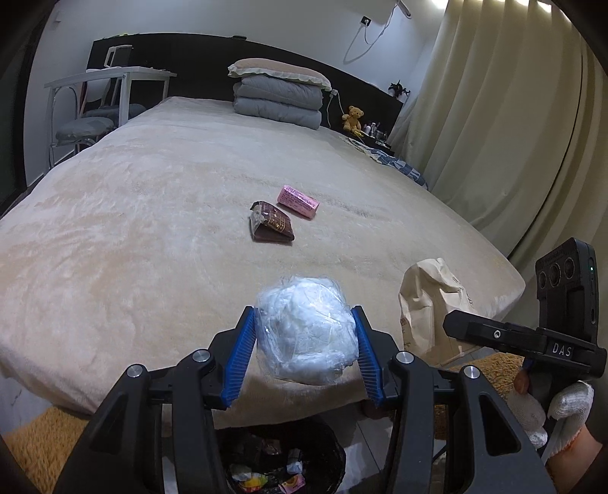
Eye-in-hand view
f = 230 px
The pink packet at (298, 201) is how far from the camera? Report lengths in centimetres. Round it. Reply in plain English.
=> It's about 36 cm away.
How far into the scene is the beige bed at (152, 228), counting from the camera? Report lengths in centimetres. Round it. Reply in plain English.
=> 23 cm or so.
Okay, the brown wrapper at (271, 228) versus the point at (319, 183): which one's closer to the camera? Reply in plain English.
=> The brown wrapper at (271, 228) is closer to the camera.
I need the actual distance from the crumpled white plastic ball at (306, 328) to the pink packet at (298, 201), not the on-screen one. Report lengths in centimetres. Round it. Reply in plain English.
=> About 30 cm, straight-line.
If you measured straight from the black trash bin at (323, 442) to the point at (312, 182) with a ruler, what would you get? Report lengths in centimetres. Round it. Reply in plain English.
=> About 58 cm apart.
Compared with the point at (335, 250), is the point at (421, 162) closer to the camera?
=> no
distance camera the crumpled white plastic ball at (306, 328)
Report lengths in centimetres. Round it. Reply in plain English.
=> Somewhere near 9 cm.
Estimate the camera's range to the black trash bin at (323, 442). Report lengths in centimetres. Round it. Reply in plain English.
=> Its depth is about 39 cm.
